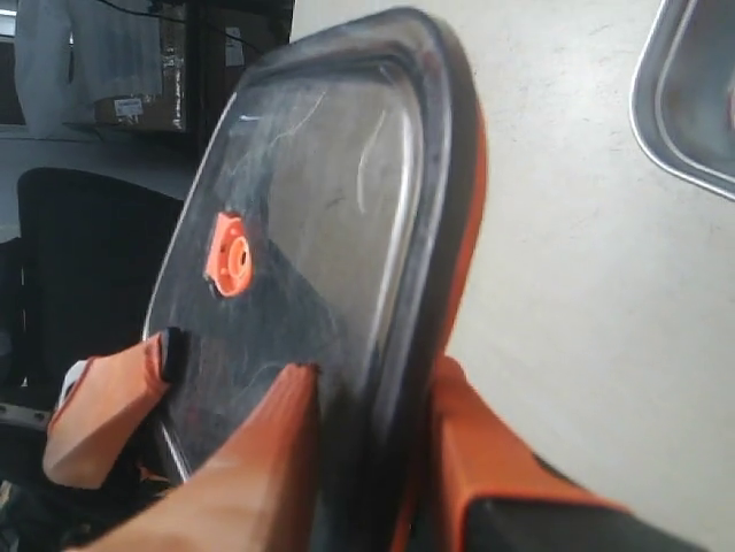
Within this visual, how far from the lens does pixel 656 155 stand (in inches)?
9.55

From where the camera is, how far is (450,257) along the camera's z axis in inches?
3.92

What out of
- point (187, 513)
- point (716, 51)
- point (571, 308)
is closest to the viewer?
point (187, 513)

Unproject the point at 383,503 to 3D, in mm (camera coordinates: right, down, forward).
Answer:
(3, 43, 98)

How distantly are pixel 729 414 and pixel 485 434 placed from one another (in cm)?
25.5

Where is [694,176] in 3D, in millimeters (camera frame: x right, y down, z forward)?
(132, -30, 230)

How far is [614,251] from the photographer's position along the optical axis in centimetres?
33.4

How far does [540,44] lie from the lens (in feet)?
1.26

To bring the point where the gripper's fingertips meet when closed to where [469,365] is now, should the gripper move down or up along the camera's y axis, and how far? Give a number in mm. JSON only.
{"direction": "down", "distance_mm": 56}

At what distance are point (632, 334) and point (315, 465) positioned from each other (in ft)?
0.88

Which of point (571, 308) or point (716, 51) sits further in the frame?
point (571, 308)

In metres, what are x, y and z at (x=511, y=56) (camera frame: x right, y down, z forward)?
(0.104, -0.139, 0.407)

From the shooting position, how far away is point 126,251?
43.58 inches

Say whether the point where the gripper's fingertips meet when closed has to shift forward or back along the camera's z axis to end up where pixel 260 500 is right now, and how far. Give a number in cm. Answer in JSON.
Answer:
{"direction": "back", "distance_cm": 5.0}

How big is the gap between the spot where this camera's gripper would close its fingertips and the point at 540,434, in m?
0.30

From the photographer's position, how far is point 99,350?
1.20 metres

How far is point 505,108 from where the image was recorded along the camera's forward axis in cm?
41.2

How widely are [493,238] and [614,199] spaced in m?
0.11

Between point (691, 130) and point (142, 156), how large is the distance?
1.91 metres

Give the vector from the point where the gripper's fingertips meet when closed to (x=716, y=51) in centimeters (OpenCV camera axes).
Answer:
(15.7, -12.5, 13.9)

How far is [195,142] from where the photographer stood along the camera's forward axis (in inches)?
73.85

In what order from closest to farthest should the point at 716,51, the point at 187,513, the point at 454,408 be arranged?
the point at 187,513
the point at 454,408
the point at 716,51

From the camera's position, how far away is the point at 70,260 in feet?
3.63

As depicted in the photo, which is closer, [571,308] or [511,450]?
[511,450]

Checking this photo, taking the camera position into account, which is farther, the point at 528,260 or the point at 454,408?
the point at 528,260

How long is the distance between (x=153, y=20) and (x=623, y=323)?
173.6 centimetres

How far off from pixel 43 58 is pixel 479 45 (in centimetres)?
174.4
